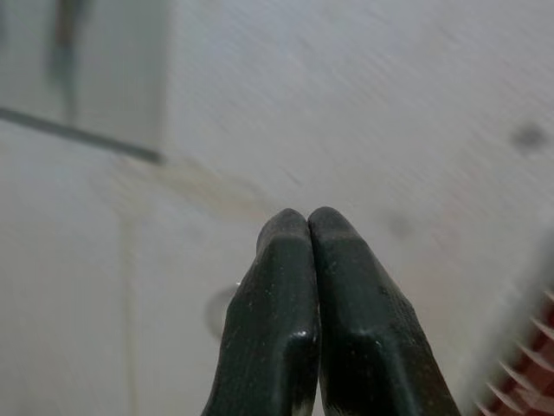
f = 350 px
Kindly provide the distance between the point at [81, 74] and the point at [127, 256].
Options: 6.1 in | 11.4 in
6.1 in
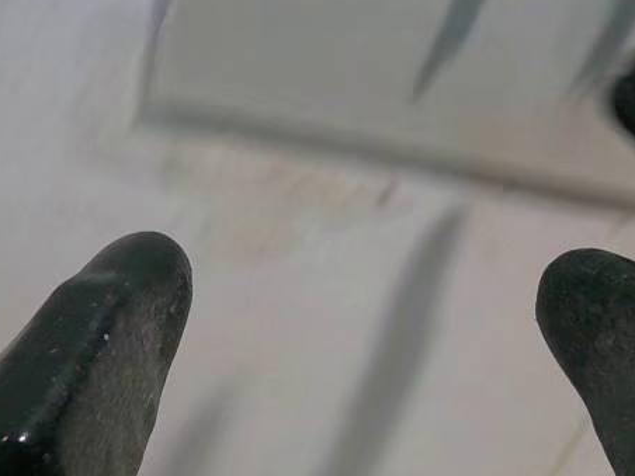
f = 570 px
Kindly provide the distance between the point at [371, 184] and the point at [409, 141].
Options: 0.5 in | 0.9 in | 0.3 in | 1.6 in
0.9 in
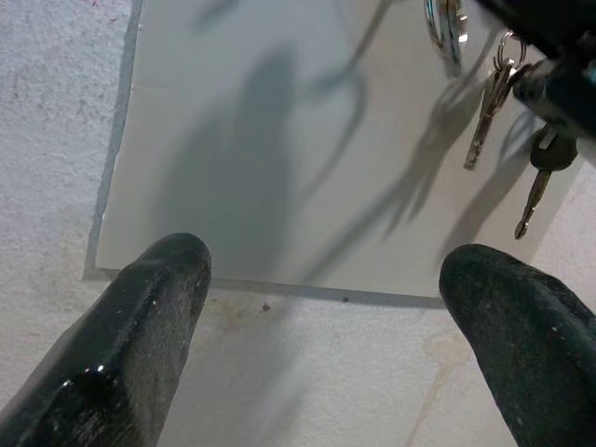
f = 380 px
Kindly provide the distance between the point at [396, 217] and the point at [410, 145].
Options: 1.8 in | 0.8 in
1.8 in
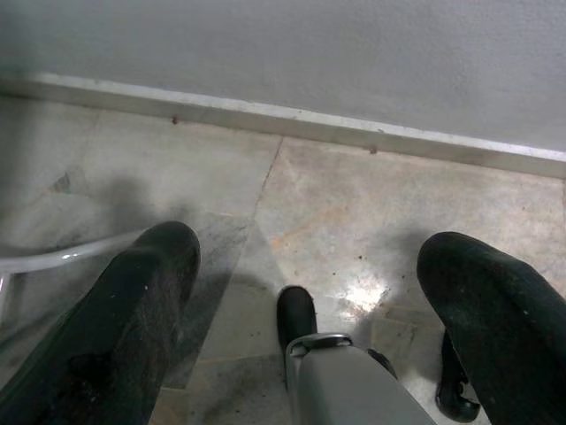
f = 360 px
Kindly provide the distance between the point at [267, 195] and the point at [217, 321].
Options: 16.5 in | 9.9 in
9.9 in
